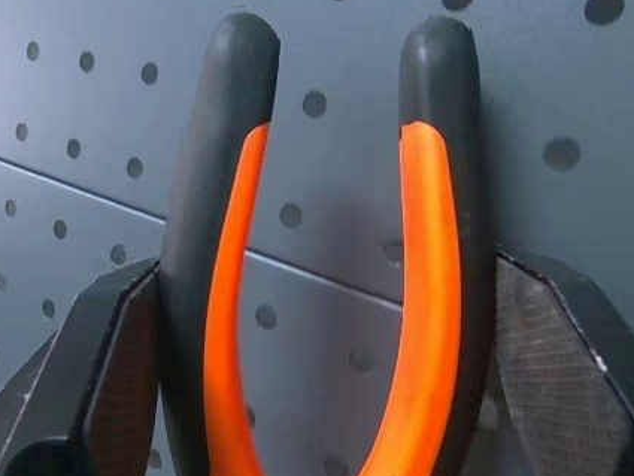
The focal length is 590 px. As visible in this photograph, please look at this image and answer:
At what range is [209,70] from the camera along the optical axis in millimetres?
90

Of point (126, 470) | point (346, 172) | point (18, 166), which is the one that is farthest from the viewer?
point (18, 166)

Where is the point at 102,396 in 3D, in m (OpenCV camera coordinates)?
(-0.024, 0.018, 0.065)

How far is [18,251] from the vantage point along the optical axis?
173 millimetres

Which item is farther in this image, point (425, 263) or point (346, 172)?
point (346, 172)

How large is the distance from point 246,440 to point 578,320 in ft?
0.161

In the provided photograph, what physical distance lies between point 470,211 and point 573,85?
0.118 feet

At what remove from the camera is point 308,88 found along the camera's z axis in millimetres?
131

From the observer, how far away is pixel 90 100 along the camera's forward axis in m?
0.158

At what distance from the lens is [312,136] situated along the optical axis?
0.130m

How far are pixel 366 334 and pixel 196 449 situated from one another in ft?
0.164

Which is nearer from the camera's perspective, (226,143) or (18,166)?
(226,143)

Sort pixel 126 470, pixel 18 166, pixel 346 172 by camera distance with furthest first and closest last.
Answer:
1. pixel 18 166
2. pixel 346 172
3. pixel 126 470

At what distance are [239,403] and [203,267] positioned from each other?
21 millimetres

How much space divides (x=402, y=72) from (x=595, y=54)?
0.037 meters

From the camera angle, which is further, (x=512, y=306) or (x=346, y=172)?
(x=346, y=172)

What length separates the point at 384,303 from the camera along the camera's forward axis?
0.405 ft

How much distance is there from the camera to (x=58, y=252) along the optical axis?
0.165 meters

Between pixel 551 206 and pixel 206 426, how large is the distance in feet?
0.235

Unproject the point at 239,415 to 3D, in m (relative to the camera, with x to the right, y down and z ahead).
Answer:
(-0.012, 0.026, 0.087)

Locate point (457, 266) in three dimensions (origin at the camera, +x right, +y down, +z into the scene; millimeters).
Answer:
(21, 4, 89)

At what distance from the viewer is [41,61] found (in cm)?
16.6

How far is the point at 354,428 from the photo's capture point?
0.126 metres
